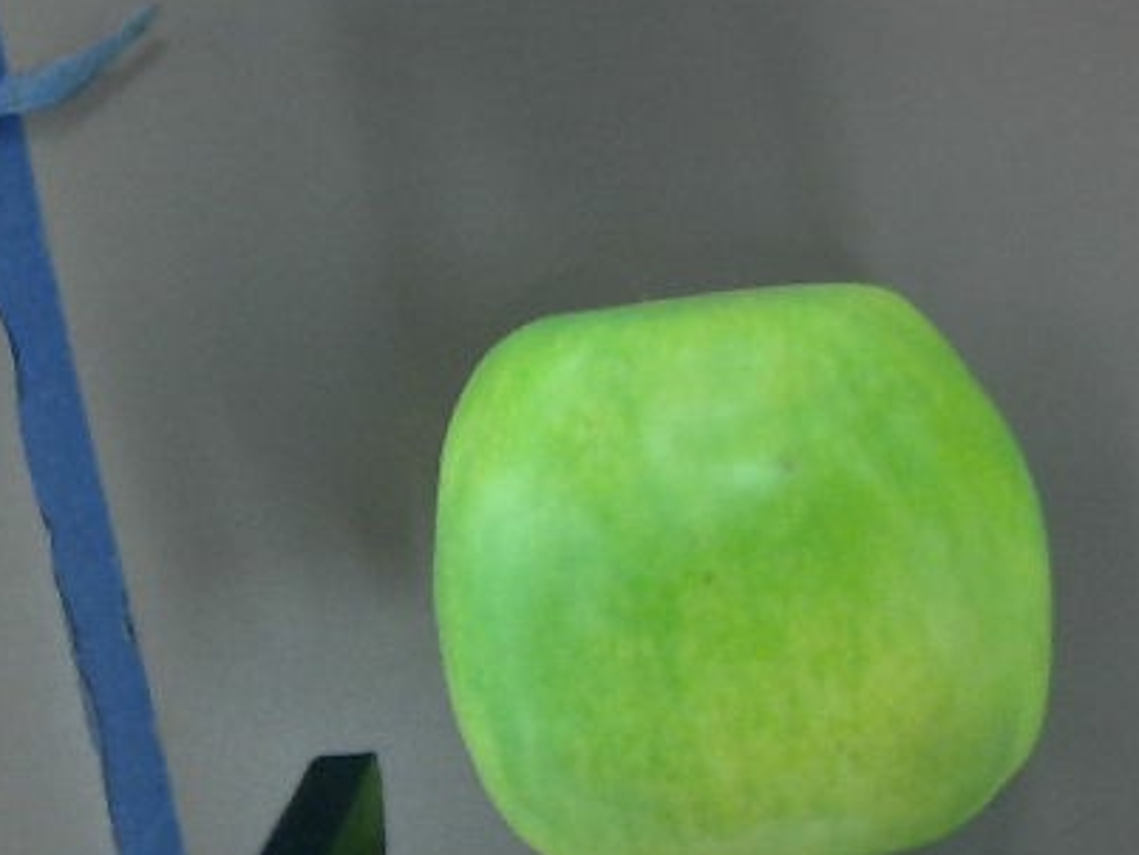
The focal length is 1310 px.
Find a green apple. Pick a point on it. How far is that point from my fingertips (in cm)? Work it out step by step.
Where the fingertips would meet: pixel (775, 779), depth ≈ 16.0 cm
Green apple: pixel (746, 584), depth ≈ 16.2 cm
Ahead = object depth - fingertip depth = 16.2 - 16.0 = 0.2 cm
Right of the fingertips ≈ -0.3 cm
Down from the fingertips ≈ -2.3 cm
Straight-line distance = sqrt(ahead^2 + right^2 + down^2) = sqrt(0.2^2 + (-0.3)^2 + (-2.3)^2) = 2.3 cm
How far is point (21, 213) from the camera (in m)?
0.205
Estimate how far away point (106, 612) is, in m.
0.205
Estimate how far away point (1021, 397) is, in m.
0.222
